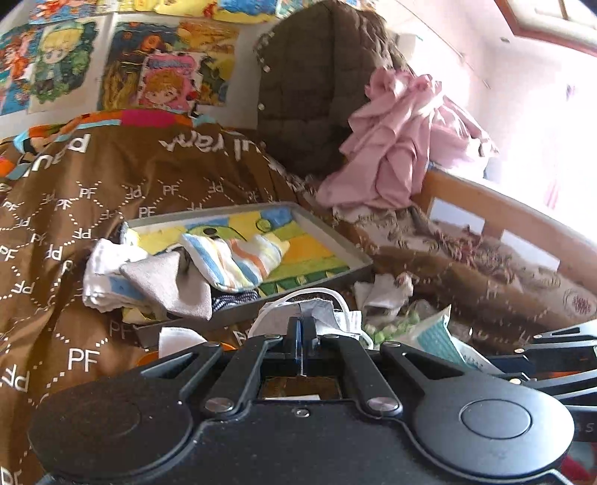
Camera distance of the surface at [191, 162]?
roughly 55.8 cm
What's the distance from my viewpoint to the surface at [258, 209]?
roughly 56.3 cm
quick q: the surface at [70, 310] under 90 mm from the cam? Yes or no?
no
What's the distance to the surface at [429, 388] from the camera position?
roughly 6.1 cm
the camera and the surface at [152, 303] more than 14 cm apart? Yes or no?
yes
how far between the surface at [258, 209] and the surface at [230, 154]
roughly 17.7 cm
